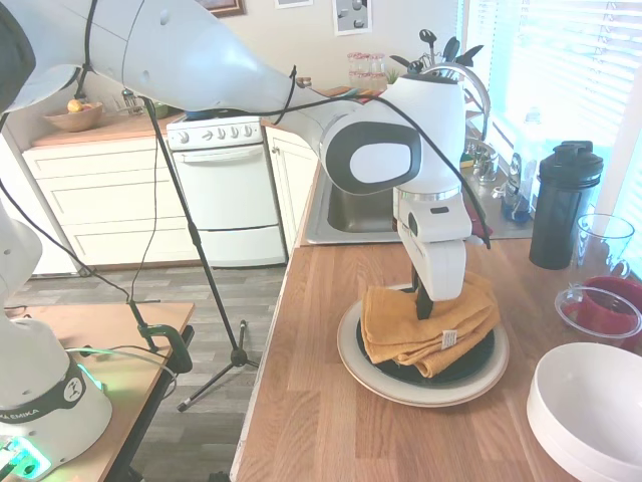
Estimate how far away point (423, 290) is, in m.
0.56
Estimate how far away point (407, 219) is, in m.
0.49
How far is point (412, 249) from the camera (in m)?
0.55
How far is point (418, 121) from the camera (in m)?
0.43
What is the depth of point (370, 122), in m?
0.43
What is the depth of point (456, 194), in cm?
48.1
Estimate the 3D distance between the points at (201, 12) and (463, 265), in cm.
38.3
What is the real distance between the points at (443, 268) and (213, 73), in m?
0.33
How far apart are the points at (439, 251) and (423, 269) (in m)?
0.05
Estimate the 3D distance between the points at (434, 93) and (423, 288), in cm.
26.9
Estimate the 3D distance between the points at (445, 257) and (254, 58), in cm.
32.5
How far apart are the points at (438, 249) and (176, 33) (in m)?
0.35
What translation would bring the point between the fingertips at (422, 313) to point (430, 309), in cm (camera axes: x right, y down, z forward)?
0.7, -0.9, -1.8
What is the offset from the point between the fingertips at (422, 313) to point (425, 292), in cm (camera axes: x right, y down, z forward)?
-0.7, -3.9, -4.2
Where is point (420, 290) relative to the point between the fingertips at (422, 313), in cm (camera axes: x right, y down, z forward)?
-1.5, -4.2, -4.5
